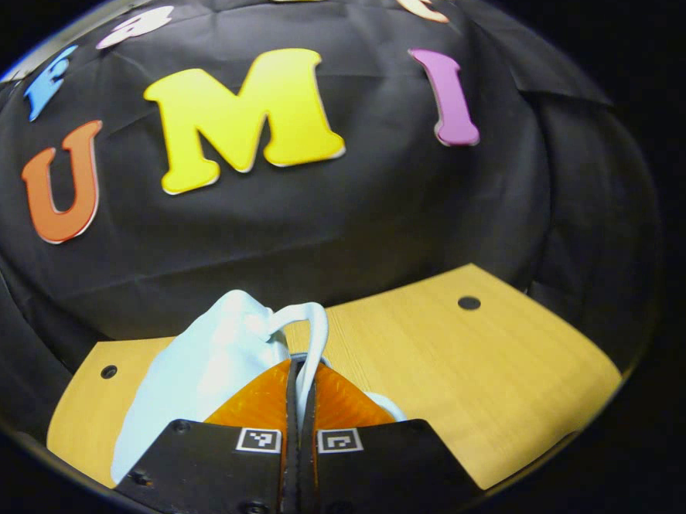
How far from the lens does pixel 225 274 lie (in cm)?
41.3

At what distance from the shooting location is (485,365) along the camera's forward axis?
0.312m

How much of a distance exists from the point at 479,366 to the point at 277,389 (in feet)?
1.161

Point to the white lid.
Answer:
(215, 356)

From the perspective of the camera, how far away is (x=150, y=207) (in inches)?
12.86

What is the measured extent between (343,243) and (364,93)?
33.1cm

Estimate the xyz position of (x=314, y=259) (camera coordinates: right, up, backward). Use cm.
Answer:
(-5.3, -0.5, -45.7)

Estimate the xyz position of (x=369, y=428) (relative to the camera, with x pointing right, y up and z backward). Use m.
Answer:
(0.012, -0.068, -0.066)

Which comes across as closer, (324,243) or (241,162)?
(241,162)

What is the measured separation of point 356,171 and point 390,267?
0.240 meters

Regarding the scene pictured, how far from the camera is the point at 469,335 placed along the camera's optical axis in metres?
0.382

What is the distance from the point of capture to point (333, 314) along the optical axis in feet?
1.594

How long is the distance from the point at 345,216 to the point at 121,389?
58.7cm

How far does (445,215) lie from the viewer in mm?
513

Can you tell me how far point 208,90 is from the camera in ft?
0.921

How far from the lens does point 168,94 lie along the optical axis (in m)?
0.257
